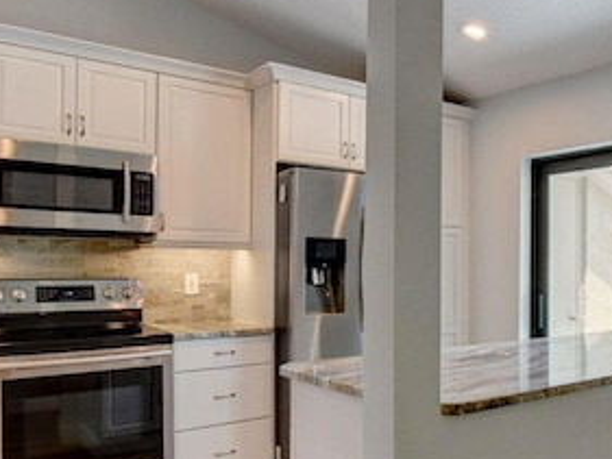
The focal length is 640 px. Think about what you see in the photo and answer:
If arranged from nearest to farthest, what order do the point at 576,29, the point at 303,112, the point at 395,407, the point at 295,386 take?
the point at 395,407 → the point at 295,386 → the point at 576,29 → the point at 303,112

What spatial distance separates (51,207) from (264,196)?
1027 mm

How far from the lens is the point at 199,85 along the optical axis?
12.4 feet

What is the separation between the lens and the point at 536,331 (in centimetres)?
387

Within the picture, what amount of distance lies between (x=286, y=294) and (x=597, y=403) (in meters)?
2.10

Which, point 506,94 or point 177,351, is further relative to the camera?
point 506,94

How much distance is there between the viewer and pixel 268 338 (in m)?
3.62

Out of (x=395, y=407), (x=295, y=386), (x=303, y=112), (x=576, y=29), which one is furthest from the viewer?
(x=303, y=112)

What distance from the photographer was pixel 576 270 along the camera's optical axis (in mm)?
3685

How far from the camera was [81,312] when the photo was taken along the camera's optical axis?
142 inches

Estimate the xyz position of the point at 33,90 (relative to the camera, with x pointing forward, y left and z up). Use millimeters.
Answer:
(3413, 1223, 645)

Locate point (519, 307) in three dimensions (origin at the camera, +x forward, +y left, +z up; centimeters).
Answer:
(389, -137, -51)

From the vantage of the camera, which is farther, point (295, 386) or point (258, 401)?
point (258, 401)

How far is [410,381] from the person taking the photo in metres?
1.36

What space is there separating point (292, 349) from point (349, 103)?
1.48 metres

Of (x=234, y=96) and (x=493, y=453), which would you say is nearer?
(x=493, y=453)

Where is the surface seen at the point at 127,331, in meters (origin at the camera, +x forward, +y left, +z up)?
(3.48, 0.85, -0.53)

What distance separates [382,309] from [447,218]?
2950 millimetres

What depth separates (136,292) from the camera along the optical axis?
372cm

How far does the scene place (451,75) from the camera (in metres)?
4.02

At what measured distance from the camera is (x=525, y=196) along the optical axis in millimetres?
3905

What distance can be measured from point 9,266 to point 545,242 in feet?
9.72

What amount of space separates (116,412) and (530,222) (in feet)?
8.45
